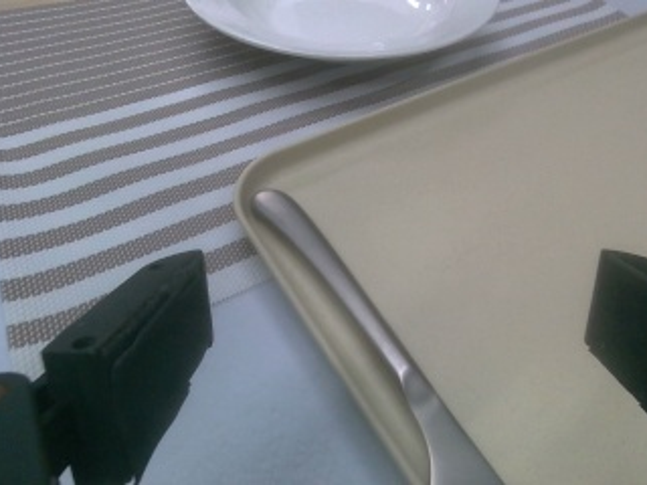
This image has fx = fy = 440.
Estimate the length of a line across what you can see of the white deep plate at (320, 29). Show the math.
Real span: about 14.7 cm
Edge pixels: (219, 30), (476, 30)
Span in pixels = 476 - 219 = 257 px
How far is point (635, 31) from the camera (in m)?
0.33
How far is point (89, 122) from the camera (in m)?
0.24
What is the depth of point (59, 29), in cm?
29.8
